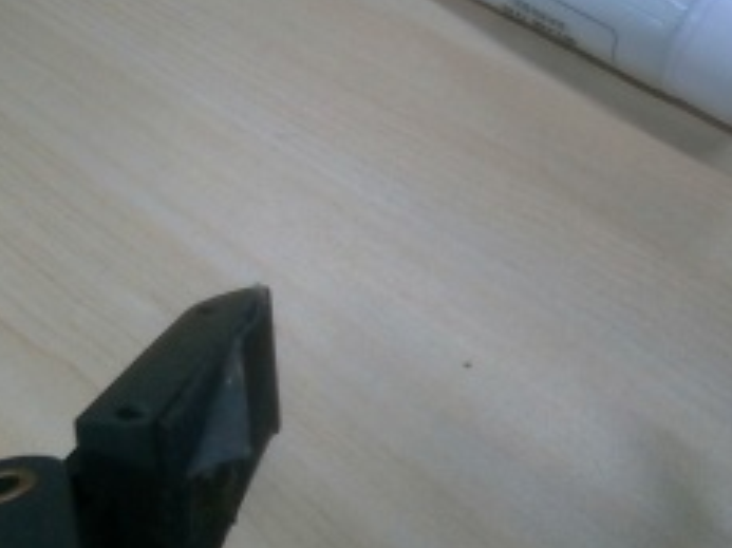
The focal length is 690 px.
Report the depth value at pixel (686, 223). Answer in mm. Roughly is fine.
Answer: 143 mm
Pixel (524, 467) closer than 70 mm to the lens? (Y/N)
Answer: N
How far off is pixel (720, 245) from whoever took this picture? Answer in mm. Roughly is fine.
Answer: 139 mm
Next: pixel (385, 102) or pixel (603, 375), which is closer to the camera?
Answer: pixel (603, 375)
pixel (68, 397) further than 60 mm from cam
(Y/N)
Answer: Y
